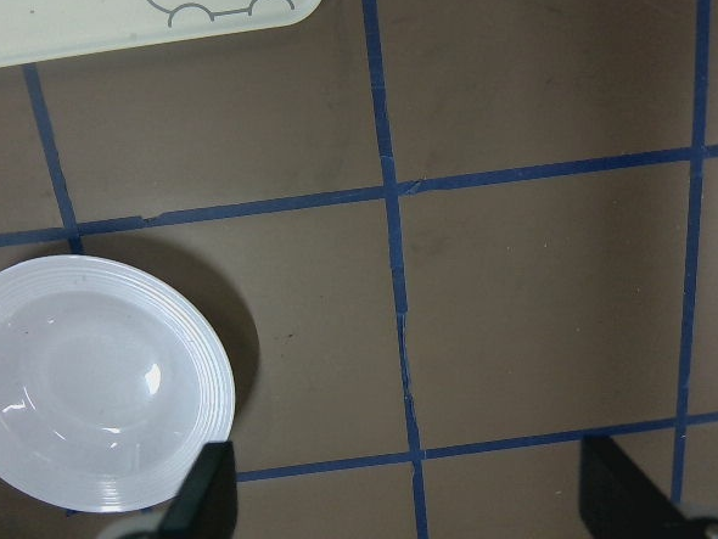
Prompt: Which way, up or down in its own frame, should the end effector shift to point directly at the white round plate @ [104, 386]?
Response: down

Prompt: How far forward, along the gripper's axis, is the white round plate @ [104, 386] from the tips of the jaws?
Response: 29.4 cm

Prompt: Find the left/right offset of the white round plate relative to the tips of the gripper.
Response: 22.4 cm left

